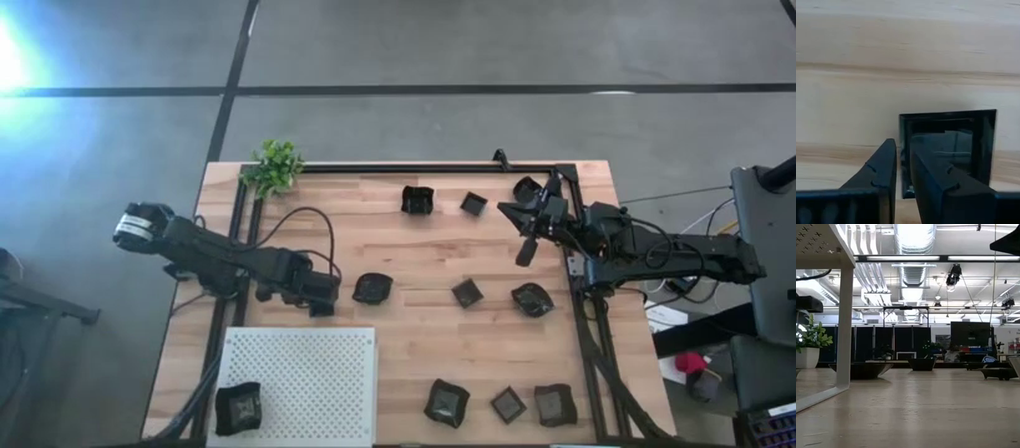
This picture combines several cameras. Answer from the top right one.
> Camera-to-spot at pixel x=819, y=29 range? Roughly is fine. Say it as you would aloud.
one hundred twenty-two millimetres
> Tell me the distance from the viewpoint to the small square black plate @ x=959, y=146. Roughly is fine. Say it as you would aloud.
one hundred thirty-nine millimetres
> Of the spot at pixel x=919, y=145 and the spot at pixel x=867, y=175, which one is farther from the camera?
the spot at pixel x=919, y=145
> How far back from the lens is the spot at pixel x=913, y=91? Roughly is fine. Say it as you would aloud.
one hundred thirty-nine millimetres
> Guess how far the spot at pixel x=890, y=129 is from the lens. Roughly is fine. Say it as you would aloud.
one hundred forty-four millimetres
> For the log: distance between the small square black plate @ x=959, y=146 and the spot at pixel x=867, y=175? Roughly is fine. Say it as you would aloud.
eighty-seven millimetres
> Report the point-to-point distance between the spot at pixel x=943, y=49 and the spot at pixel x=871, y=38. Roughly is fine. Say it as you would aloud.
forty-seven millimetres
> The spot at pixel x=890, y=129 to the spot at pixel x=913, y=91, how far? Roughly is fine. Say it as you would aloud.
thirty-one millimetres
